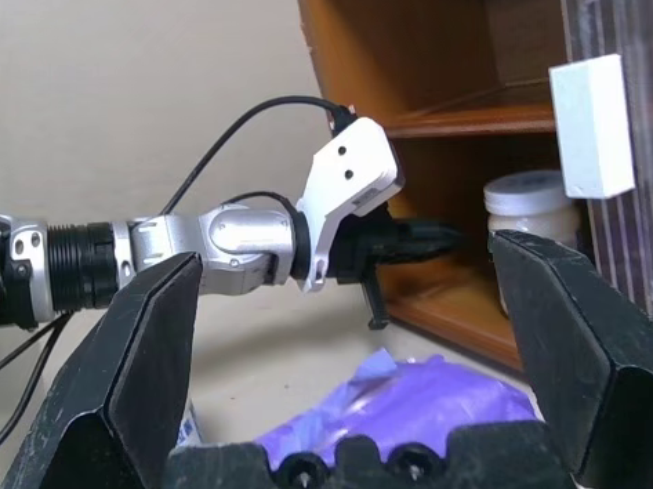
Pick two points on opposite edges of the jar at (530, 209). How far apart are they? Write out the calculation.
Actual size ≈ 5.6 cm
Endpoints: (488, 209), (577, 209)
Size in the image = 577 - 488 = 89 px
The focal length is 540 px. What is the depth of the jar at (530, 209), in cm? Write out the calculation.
Depth = focal length × actual size / size in the image = 540 × 5.6 / 89 = 34.0 cm
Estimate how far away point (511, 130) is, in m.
0.31
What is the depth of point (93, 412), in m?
0.07
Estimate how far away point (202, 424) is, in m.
0.37
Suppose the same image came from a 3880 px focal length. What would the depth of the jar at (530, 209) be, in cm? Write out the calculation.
Depth = focal length × actual size / size in the image = 3880 × 5.6 / 89 = 244.1 cm
